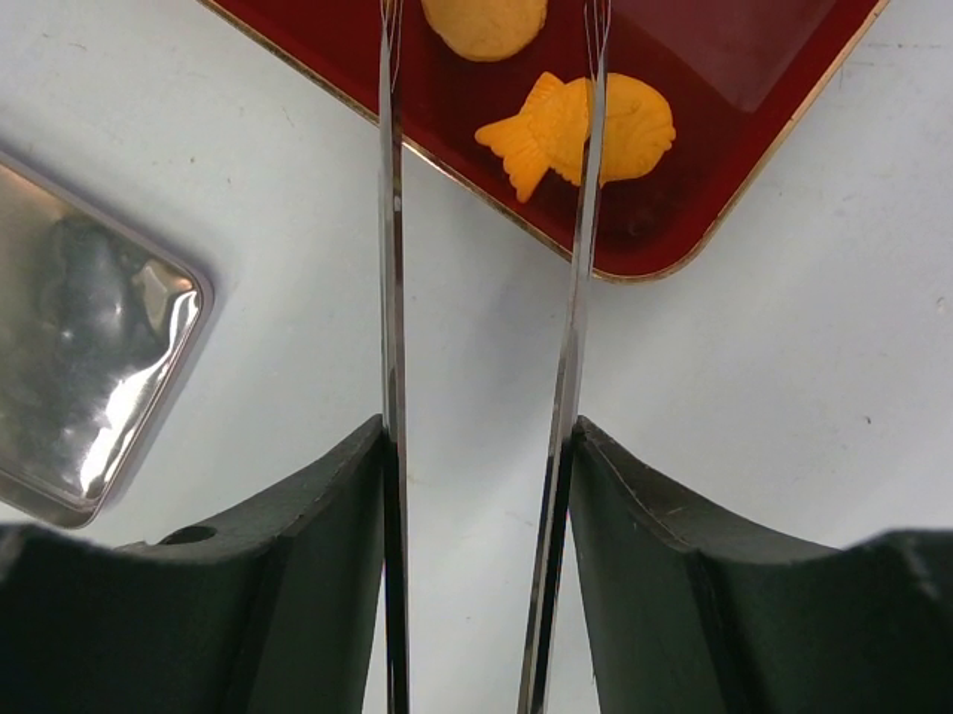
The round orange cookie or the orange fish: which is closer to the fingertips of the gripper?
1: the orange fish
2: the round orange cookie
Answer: 1: the orange fish
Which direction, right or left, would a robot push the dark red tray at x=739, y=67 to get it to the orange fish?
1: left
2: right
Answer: 1: left
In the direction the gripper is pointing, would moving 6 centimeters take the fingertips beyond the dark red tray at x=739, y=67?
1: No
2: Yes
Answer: 1: No
